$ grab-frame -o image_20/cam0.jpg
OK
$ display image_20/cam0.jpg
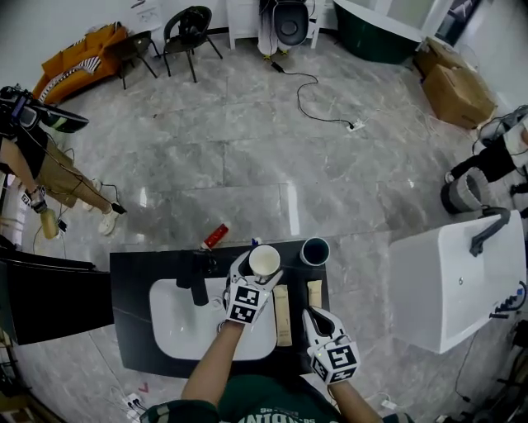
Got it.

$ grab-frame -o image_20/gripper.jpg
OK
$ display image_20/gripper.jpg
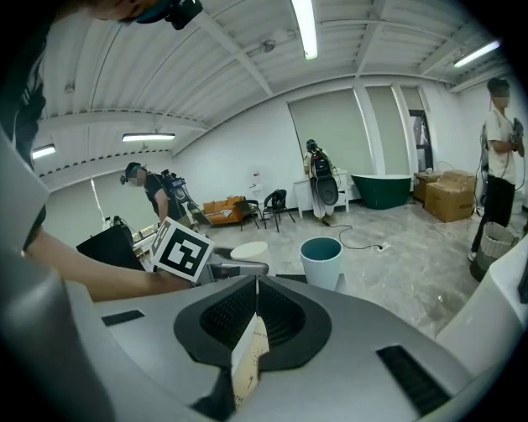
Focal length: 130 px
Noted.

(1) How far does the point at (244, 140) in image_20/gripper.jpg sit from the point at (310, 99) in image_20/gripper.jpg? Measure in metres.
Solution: The distance is about 1.76 m.
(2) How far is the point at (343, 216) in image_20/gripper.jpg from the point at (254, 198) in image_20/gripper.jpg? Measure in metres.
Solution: Looks like 1.85 m.
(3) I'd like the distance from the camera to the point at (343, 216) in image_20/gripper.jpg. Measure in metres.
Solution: Depth: 2.06 m.
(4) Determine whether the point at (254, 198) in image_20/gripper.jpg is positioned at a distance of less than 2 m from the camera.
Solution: nope
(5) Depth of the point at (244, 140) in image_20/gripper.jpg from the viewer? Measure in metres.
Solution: Its depth is about 2.79 m.
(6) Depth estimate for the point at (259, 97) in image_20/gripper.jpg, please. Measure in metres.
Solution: Maybe 2.16 m.
